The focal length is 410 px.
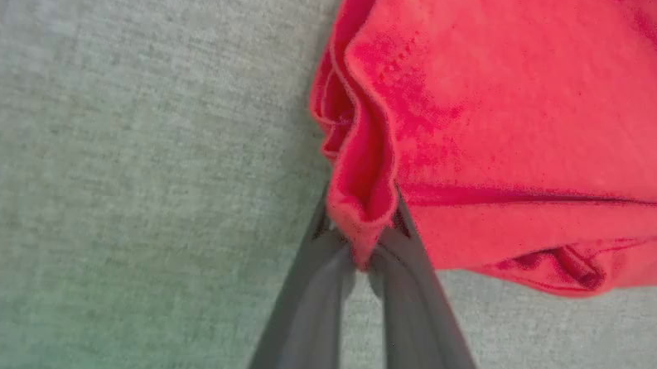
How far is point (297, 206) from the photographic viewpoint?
106 mm

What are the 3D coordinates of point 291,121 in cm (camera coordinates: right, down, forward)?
(-1.0, -1.7, 10.3)

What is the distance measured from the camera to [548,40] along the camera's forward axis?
0.131 metres

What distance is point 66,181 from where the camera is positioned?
8.7 cm

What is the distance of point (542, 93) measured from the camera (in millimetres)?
130

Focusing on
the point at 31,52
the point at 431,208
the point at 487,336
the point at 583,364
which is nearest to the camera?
the point at 31,52

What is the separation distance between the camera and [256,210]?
0.103 metres

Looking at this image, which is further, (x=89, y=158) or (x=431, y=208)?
(x=431, y=208)

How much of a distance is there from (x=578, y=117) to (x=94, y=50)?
14.6 centimetres

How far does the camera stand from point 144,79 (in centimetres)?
9.0

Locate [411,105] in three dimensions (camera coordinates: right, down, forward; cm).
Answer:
(2.2, -2.2, 10.7)

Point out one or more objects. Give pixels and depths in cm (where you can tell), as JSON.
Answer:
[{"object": "red hem", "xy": [360, 196]}, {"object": "cloth", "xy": [563, 73], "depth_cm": 13.4}]

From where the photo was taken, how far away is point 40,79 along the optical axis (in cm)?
8.3

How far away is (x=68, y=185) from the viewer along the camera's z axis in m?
0.087

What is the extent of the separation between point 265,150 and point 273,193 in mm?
11

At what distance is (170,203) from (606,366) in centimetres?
18.2

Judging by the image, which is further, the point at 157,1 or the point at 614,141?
the point at 614,141

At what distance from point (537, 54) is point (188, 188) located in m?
0.117
